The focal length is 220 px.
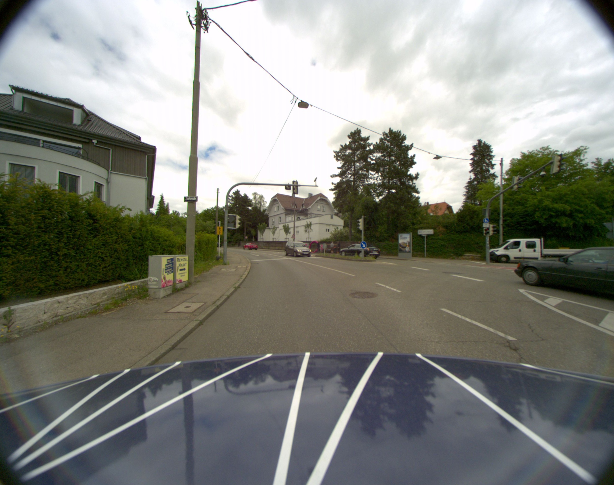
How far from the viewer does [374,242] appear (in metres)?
27.7

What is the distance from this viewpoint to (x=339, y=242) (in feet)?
101

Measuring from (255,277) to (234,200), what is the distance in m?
61.7

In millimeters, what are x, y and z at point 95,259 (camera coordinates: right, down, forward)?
(-5211, 351, 5290)

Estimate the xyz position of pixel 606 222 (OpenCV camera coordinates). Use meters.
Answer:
(25.78, -1.89, 18.67)

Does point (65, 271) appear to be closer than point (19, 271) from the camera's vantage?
No

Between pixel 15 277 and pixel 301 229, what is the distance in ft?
144

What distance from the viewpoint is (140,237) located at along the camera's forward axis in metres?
6.81

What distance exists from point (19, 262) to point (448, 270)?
51.3ft

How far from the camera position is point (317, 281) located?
29.7 feet

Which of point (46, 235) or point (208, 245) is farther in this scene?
point (208, 245)

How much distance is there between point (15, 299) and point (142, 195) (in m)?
19.1

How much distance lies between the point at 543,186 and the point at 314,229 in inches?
1234

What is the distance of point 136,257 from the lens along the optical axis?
6717mm

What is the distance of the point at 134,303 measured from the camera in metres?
5.40

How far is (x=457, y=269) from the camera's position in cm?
1304

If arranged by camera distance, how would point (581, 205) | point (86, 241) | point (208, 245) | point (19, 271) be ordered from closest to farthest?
point (19, 271) < point (86, 241) < point (208, 245) < point (581, 205)

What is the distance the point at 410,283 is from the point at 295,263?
890 centimetres

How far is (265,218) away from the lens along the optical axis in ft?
231

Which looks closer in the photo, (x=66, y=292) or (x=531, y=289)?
(x=66, y=292)

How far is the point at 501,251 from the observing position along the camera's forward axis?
18818mm

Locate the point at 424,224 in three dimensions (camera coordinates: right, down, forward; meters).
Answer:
(13.48, -2.30, 24.89)

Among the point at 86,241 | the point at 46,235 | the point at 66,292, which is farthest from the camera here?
the point at 86,241
